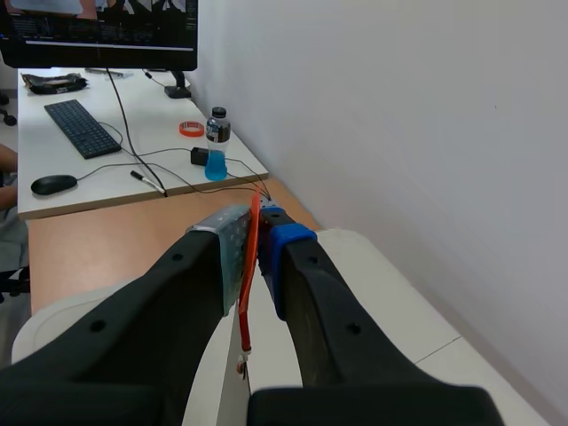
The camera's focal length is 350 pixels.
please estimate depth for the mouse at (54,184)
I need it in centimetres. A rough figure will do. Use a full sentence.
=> The estimated depth of the mouse at (54,184) from the camera is 90 centimetres.
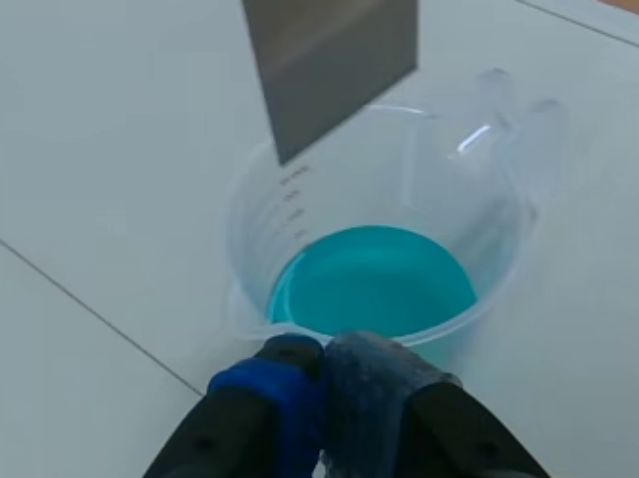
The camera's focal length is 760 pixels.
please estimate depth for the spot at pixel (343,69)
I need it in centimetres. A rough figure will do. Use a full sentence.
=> The estimated depth of the spot at pixel (343,69) from the camera is 17 centimetres.
